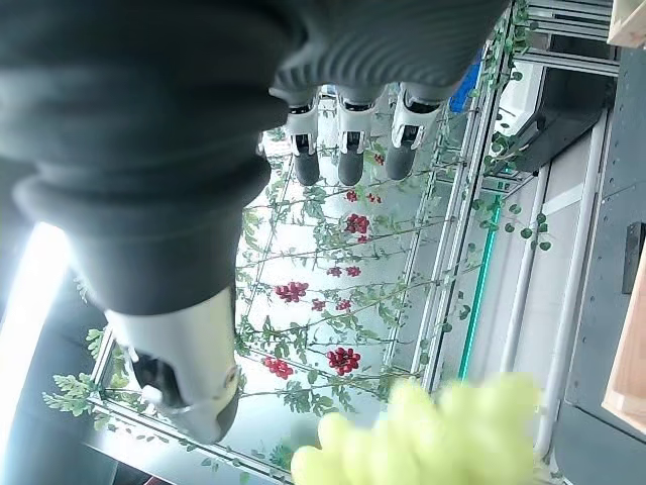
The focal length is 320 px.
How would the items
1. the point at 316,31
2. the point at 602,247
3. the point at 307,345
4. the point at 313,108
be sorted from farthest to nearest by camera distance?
the point at 307,345, the point at 602,247, the point at 313,108, the point at 316,31

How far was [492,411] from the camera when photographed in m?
0.161

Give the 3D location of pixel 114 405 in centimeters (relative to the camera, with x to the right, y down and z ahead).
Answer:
(-62.4, 47.2, 102.7)

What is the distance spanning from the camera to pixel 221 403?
3.14 inches

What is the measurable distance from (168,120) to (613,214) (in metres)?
0.815

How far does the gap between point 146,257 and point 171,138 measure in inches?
0.84

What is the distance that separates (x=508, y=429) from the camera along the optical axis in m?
0.153

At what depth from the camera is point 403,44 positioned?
7.3 cm

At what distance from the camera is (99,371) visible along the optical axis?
104.7 centimetres

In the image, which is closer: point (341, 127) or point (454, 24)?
point (454, 24)

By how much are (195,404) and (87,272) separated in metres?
0.038

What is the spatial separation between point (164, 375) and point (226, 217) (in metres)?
0.038

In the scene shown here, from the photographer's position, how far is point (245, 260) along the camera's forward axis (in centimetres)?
119.2

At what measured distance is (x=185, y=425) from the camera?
8.0 centimetres

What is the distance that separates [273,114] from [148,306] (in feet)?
0.147

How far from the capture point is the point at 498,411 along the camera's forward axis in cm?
16.0

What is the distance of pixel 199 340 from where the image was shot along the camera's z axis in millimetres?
69

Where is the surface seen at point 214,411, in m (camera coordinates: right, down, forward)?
(-0.023, 0.038, 0.079)

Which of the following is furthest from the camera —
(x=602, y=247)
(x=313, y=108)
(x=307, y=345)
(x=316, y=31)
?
(x=307, y=345)

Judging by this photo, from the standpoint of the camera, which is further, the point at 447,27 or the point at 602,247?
the point at 602,247

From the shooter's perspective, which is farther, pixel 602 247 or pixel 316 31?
pixel 602 247

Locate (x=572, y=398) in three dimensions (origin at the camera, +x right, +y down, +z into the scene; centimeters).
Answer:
(50.9, 26.9, 61.4)

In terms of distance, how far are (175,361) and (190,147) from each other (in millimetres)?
45
